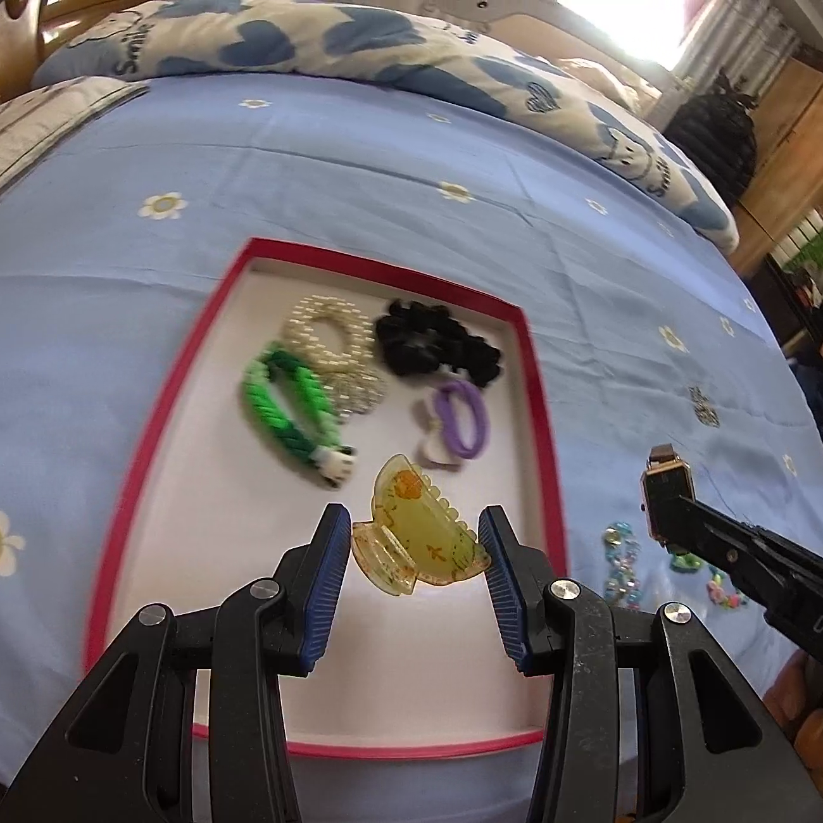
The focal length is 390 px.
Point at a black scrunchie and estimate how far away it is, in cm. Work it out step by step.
Position in the image: (435, 342)
Endpoints: (372, 335), (500, 352)
Apparent span = sqrt((500 - 372)**2 + (352 - 335)**2) = 129 px
Physical span ~ 8.6 cm
Distance from the camera = focal length * physical span / apparent span = 390 * 8.6 / 129 = 26.0 cm
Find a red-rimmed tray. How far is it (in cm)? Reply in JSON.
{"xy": [538, 406], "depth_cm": 24.4}
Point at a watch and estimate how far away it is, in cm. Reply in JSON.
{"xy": [668, 491], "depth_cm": 14.4}
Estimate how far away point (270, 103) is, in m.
0.424
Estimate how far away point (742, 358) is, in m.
0.523
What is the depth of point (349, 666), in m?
0.150
